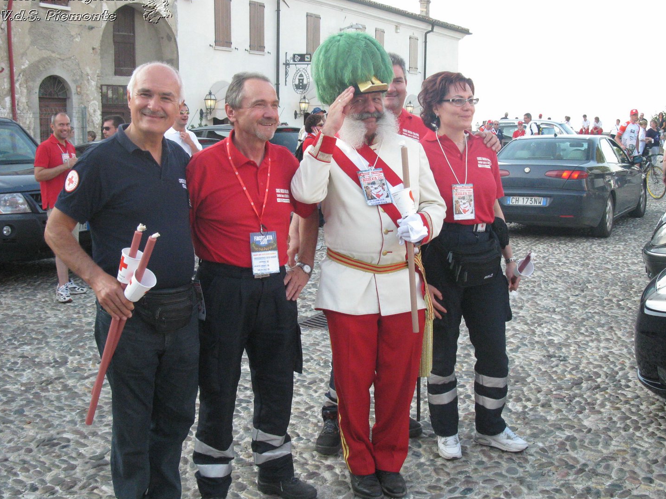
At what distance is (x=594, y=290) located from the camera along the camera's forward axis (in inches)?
286

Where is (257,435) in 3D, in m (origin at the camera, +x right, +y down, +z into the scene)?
(-0.35, 0.87, 3.19)

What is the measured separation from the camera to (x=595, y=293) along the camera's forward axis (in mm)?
7132

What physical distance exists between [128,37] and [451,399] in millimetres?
24931

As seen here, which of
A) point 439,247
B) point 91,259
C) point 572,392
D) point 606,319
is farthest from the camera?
point 606,319

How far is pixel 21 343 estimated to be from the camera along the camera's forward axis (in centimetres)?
556

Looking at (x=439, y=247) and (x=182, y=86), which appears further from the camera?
(x=439, y=247)

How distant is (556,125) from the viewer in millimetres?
24833

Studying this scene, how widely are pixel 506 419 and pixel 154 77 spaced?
2.79m

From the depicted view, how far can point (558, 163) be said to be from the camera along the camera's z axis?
10.2m

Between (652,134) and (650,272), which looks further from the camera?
(652,134)

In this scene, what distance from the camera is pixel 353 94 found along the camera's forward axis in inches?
117

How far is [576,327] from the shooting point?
19.6 feet

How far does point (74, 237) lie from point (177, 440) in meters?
0.97

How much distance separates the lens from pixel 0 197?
298 inches

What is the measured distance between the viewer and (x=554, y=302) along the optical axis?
22.3 ft

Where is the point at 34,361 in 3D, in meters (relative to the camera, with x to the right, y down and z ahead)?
(-2.24, 0.84, 5.13)

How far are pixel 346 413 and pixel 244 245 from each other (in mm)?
954

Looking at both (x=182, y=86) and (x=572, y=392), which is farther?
(x=572, y=392)

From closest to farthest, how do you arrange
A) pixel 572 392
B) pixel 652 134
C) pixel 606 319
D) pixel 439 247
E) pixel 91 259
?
pixel 91 259 → pixel 439 247 → pixel 572 392 → pixel 606 319 → pixel 652 134

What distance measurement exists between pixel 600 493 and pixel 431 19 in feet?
125

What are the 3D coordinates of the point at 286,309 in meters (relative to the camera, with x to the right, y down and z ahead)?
(-0.21, 0.27, 3.04)

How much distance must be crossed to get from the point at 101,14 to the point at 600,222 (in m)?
19.5
